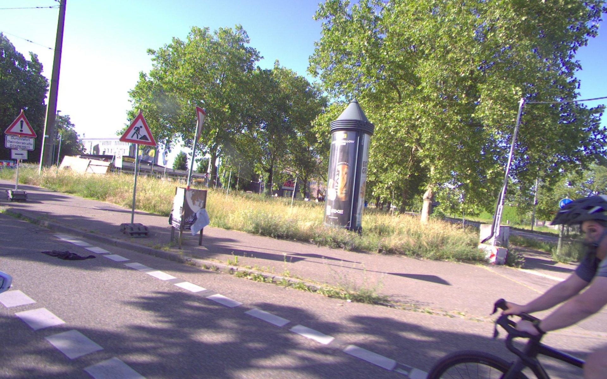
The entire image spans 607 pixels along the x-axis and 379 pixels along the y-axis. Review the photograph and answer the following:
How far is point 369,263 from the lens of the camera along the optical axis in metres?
8.32

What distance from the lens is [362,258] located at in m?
8.83

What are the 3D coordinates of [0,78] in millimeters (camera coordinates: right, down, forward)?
(-32482, -12339, 33317)

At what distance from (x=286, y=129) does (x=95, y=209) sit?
23024 mm

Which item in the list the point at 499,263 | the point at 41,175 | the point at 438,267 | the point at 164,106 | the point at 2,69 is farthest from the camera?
the point at 2,69

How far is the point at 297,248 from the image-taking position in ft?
28.7

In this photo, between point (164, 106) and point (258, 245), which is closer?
point (258, 245)

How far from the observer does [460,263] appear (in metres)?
10.4

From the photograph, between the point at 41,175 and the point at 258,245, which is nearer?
the point at 258,245

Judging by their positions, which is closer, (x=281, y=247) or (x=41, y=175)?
(x=281, y=247)

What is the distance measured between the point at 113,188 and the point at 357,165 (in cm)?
1022

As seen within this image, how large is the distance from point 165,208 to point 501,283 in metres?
10.9

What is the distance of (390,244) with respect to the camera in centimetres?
1025

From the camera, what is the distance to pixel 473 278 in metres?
8.44

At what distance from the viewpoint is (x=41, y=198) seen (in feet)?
40.2

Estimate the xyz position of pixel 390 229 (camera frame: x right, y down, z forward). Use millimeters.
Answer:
(3242, 1147, 11824)

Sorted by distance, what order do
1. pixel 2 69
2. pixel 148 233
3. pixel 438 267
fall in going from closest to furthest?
pixel 148 233, pixel 438 267, pixel 2 69

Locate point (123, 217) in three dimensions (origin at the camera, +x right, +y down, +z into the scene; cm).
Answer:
(-586, 59, 1007)

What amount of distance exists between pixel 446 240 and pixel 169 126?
26125 mm

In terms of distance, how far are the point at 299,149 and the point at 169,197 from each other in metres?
37.3

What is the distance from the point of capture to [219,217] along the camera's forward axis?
412 inches

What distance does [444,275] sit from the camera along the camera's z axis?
26.7ft

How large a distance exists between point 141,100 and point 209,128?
30.9 ft
